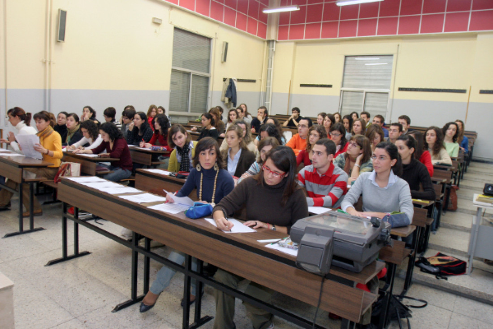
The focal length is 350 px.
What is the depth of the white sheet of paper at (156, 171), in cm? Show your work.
Opposite edges: (142, 169), (169, 174)
True size ≈ 29.4 cm
Apparent size = sqrt((169 - 142)^2 + (174 - 169)^2) = 27 px
Distance from the camera = focal length * true size / apparent size = 350 * 29.4 / 27 = 381.1 cm
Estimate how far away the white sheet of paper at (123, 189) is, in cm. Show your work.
Opposite edges: (99, 189), (141, 191)
True size ≈ 31.9 cm
Apparent size = sqrt((141 - 99)^2 + (191 - 189)^2) = 42 px
Distance from the camera = focal length * true size / apparent size = 350 * 31.9 / 42 = 265.8 cm
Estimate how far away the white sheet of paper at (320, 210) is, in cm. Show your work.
Opposite edges: (307, 208), (331, 210)
True size ≈ 17.3 cm
Apparent size = sqrt((331 - 307)^2 + (210 - 208)^2) = 24 px
Distance from the camera = focal length * true size / apparent size = 350 * 17.3 / 24 = 252.3 cm
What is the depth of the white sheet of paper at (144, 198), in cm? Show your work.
Opposite edges: (118, 196), (165, 199)
True size ≈ 33.2 cm
Apparent size = sqrt((165 - 118)^2 + (199 - 196)^2) = 47 px
Distance from the camera = focal length * true size / apparent size = 350 * 33.2 / 47 = 247.2 cm
